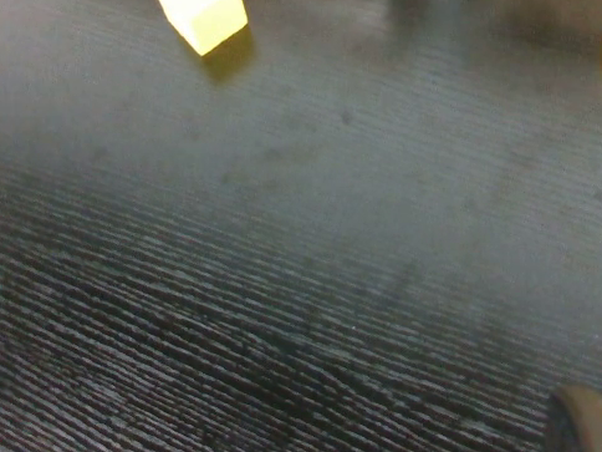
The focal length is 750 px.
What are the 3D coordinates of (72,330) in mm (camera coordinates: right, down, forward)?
(-116, 53, 385)

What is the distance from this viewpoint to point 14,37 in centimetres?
45.8

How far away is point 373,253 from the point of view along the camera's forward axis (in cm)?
38.5

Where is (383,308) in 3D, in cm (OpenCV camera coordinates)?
(4.1, 4.1, 37.2)

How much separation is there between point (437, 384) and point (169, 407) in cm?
12.8

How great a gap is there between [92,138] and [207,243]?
0.095 metres

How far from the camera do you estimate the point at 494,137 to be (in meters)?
0.402

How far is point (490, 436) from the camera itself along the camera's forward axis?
0.343 m

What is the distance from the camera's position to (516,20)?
0.428 meters

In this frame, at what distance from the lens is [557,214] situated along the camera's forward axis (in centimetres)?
38.2

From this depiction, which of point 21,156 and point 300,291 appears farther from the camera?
point 21,156

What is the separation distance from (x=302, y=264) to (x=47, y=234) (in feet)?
0.458

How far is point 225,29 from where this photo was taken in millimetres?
441

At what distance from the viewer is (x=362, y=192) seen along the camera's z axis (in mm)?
399

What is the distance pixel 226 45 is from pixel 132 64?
5.6 cm

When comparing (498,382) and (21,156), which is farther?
(21,156)

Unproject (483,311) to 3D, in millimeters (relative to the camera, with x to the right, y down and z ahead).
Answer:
(89, 42, 367)

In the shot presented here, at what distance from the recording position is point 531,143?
0.398 m

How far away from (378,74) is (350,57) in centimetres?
2.0

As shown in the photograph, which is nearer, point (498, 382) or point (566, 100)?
point (498, 382)

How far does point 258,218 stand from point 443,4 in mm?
166
